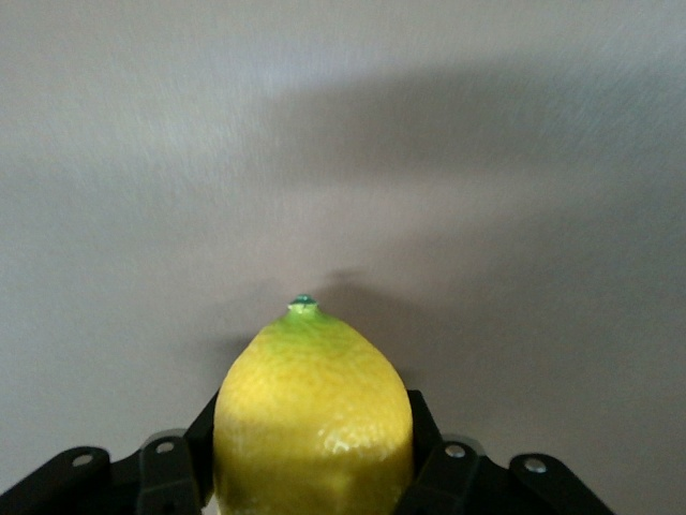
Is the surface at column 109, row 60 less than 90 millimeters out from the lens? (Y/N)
N.
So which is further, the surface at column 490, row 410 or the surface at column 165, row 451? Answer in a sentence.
The surface at column 490, row 410 is more distant.
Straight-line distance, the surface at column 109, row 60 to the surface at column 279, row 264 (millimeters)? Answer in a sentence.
My estimate is 87 millimeters.
